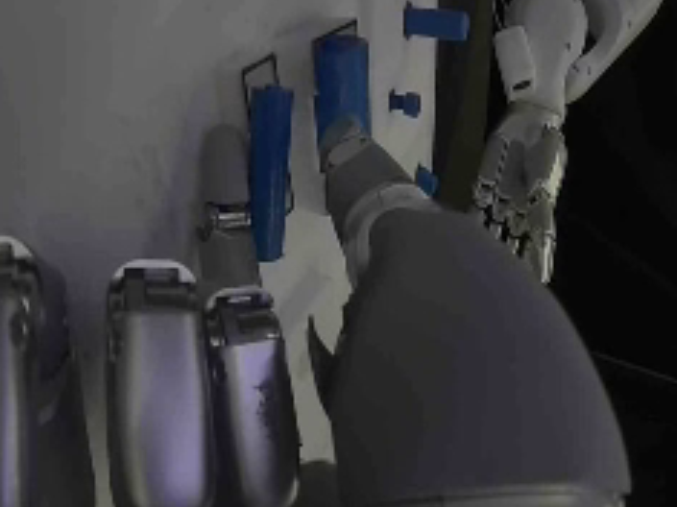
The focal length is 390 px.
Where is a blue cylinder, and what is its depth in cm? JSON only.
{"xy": [341, 61], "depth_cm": 14.9}
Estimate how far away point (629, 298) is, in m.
0.728
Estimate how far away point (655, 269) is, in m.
0.681
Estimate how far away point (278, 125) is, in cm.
13.0
